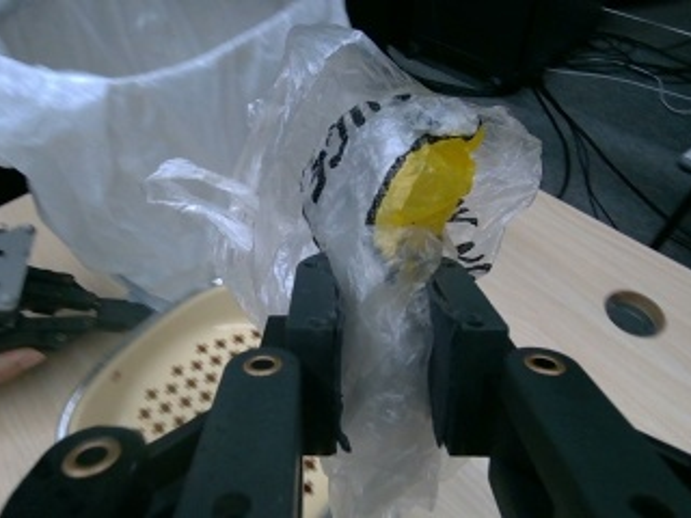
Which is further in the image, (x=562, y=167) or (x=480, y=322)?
(x=562, y=167)

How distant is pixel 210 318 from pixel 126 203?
0.082 m

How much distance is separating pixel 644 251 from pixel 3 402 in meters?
0.589

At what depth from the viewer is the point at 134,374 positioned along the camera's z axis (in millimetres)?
257

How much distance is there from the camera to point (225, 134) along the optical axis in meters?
0.254

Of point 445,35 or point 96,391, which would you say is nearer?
point 96,391

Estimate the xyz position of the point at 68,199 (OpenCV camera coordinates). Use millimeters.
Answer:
(-155, -33, 258)

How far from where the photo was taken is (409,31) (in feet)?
6.090

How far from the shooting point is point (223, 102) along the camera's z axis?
0.243 metres

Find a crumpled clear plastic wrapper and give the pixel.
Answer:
[387,203]

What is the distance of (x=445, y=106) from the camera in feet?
0.306

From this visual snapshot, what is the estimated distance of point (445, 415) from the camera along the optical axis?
0.080m

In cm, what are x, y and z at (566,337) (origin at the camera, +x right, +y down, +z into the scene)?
(18.9, 6.7, 40.3)

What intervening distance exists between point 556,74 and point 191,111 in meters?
1.999

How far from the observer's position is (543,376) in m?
0.068

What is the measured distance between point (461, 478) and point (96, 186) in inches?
11.86

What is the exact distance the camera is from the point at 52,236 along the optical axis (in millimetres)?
481

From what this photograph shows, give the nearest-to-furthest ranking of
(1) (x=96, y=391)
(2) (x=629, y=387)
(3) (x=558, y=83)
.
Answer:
1. (1) (x=96, y=391)
2. (2) (x=629, y=387)
3. (3) (x=558, y=83)
